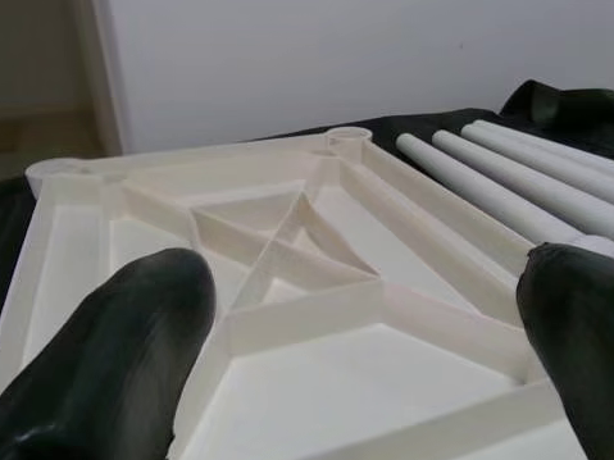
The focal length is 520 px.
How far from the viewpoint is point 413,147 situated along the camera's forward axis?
582mm

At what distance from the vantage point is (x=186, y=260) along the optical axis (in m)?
0.10

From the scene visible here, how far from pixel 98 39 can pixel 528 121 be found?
593mm

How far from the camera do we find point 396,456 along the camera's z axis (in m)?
0.22

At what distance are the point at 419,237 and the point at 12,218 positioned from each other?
338 mm

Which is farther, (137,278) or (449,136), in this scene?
(449,136)

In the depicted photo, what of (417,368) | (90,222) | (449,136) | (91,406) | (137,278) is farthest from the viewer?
(449,136)

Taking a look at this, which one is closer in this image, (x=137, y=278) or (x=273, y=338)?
(x=137, y=278)

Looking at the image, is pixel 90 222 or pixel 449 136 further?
pixel 449 136

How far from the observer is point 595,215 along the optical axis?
400 mm

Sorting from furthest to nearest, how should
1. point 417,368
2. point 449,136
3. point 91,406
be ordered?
point 449,136 → point 417,368 → point 91,406

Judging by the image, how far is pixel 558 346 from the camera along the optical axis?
8.5 cm

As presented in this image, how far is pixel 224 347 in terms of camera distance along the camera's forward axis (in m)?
0.29

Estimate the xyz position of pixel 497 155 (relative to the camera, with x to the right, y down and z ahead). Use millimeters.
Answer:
(203, -79, 550)

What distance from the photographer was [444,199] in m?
0.41

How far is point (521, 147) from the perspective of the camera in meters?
0.56

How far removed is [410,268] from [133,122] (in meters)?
0.46

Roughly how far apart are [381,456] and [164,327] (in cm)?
17.2

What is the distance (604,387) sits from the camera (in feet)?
0.24

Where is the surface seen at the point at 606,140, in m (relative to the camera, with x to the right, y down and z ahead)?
(0.418, -0.125, 0.715)

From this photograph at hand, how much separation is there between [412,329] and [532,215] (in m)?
0.17

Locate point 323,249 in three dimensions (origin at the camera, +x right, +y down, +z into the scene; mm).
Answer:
(13, 15, 400)

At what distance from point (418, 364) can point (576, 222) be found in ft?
0.71
